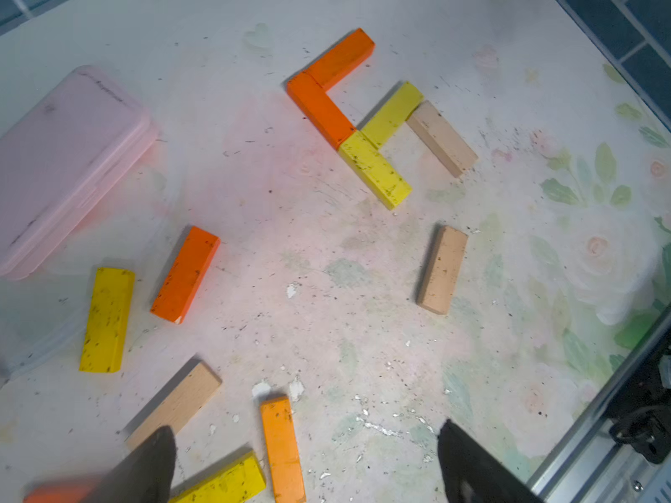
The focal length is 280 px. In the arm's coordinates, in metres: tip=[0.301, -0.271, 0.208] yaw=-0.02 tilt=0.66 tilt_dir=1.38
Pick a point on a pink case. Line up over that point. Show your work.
Pink case: at (39, 169)
Spot straight below the gripper: (281, 359)
Gap right in the picture: about -0.221 m
Gap up in the picture: about 0.165 m
Picture right, in the arm's axes = (cos(yaw), sin(yaw)) = (cos(-0.02), sin(-0.02)) = (1.000, -0.020)
Picture up, in the arm's axes = (-sin(yaw), cos(yaw)) = (0.020, 1.000)
Move = gap right * picture right + gap up * picture up = -0.221 * (1.000, -0.020) + 0.165 * (0.020, 1.000) = (-0.218, 0.169) m
New position = tip + move = (0.301, -0.271) + (-0.218, 0.169) = (0.083, -0.102) m
Length of the move = sqrt((-0.218)^2 + 0.169^2) = 0.276 m
Already lined up (within 0.02 m)? 0.276 >= 0.02, so no
